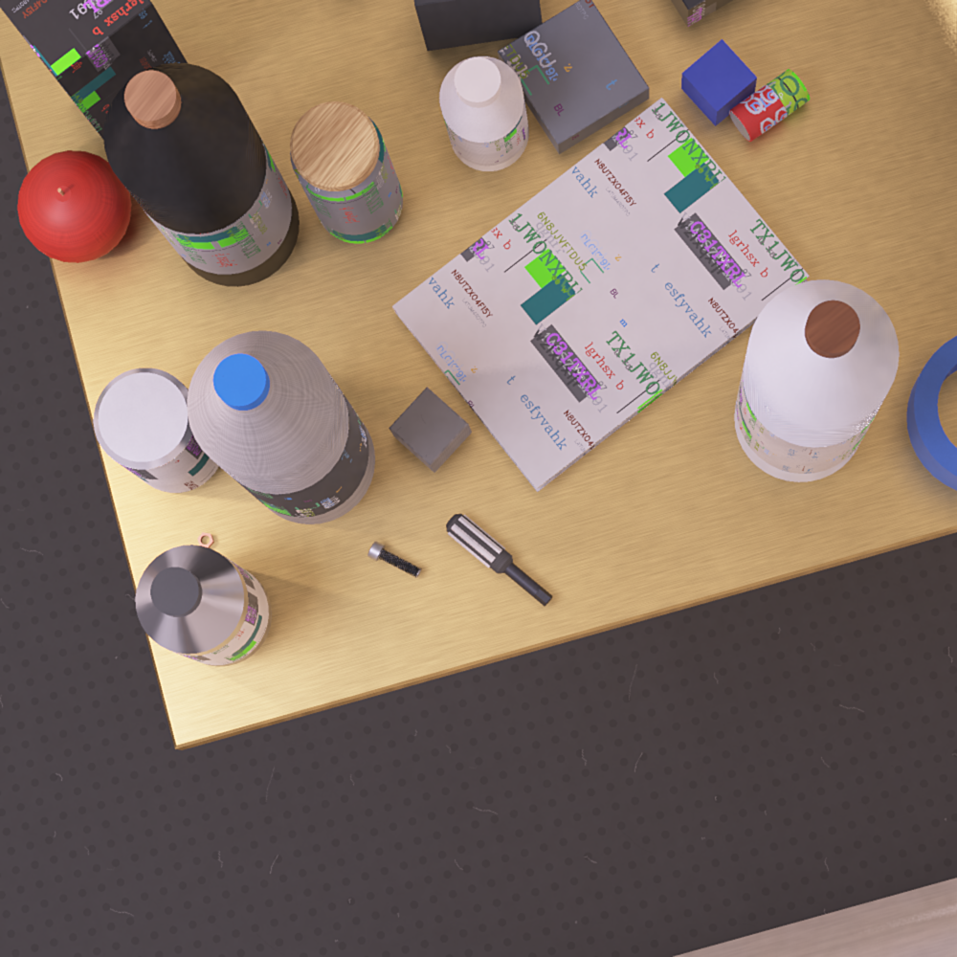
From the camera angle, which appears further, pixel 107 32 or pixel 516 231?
pixel 516 231

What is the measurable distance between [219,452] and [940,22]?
24.18 inches

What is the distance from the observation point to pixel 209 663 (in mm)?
1694

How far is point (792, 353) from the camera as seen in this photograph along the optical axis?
1.45 metres

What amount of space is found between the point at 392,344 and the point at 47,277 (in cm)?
101.7

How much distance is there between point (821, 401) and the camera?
1465mm

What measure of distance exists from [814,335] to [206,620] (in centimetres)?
43.0

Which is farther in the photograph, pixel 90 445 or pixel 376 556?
pixel 90 445

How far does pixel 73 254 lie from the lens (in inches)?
67.70

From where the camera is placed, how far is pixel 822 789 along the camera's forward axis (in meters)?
2.55

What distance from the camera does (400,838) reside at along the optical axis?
256.9 cm

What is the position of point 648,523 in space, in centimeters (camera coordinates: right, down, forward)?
(11.5, 3.0, 171.7)

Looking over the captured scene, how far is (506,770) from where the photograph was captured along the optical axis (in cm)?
257.2

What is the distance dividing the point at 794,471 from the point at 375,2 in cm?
44.6

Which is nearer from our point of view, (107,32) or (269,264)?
(107,32)

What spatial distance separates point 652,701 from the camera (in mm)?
2572

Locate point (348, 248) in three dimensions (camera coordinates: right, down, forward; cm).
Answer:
(-9.0, -15.9, 175.7)
